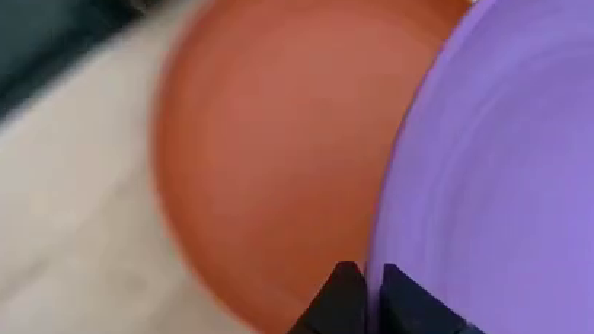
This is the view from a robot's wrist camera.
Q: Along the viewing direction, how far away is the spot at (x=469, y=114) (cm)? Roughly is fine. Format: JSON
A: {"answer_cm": 11}
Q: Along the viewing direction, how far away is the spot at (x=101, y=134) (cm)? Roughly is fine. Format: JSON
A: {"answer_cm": 22}
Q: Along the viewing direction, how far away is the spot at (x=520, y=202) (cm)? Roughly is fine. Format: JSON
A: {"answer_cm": 12}
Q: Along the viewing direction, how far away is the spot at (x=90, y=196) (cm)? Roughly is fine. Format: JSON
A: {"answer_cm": 21}
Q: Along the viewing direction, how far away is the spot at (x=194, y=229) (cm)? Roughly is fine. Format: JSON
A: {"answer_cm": 20}
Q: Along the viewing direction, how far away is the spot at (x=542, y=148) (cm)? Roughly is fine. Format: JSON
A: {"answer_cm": 12}
